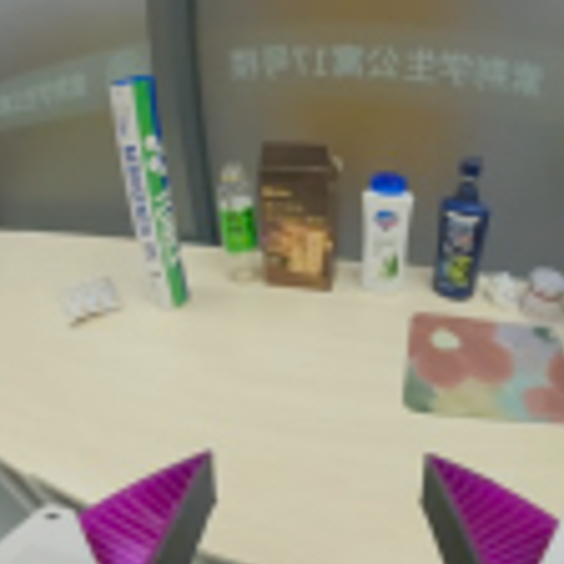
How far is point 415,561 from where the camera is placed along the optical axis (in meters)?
0.36

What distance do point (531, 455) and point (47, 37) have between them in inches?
50.41

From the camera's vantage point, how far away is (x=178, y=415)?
1.836 feet

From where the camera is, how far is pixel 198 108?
2.831 feet

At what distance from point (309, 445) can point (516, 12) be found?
30.40 inches

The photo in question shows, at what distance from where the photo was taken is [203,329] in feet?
2.32

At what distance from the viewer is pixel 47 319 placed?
0.76 metres

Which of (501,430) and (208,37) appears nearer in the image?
(501,430)

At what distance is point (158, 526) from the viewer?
10.8 cm

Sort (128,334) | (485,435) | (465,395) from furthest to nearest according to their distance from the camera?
(128,334)
(465,395)
(485,435)

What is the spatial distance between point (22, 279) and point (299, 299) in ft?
2.15

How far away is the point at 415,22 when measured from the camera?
25.85 inches

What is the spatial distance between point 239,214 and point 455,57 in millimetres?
478

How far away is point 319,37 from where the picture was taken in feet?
2.37

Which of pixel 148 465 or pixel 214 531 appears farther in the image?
pixel 148 465

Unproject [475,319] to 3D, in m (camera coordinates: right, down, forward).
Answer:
(0.315, 0.060, 0.669)

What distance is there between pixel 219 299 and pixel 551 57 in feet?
2.46

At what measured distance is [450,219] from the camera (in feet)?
2.14

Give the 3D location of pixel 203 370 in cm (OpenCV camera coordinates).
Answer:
(-11.5, 12.7, 63.0)

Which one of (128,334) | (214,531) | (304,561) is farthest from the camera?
(128,334)

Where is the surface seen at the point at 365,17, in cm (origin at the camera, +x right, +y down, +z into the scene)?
(13.9, -47.7, 67.9)

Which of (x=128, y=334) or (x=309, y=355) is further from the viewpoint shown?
(x=128, y=334)

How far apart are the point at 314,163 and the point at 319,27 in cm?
29.6
